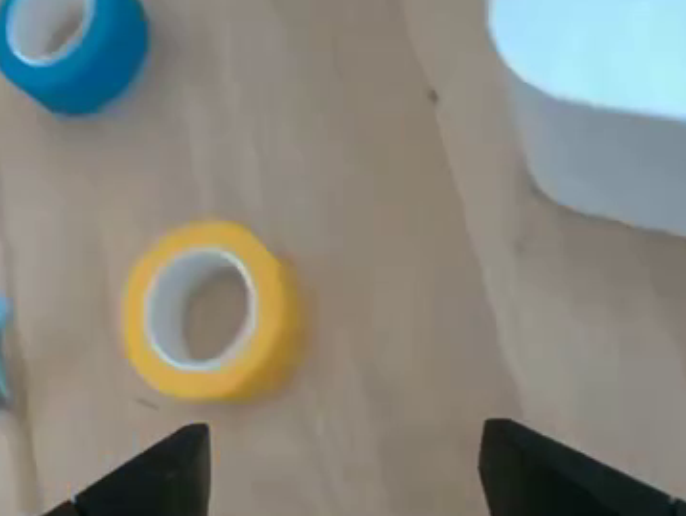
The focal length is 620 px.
Compute the distance between the fingertips and the yellow tape roll at (209, 311). [inches] Number only. 5.3
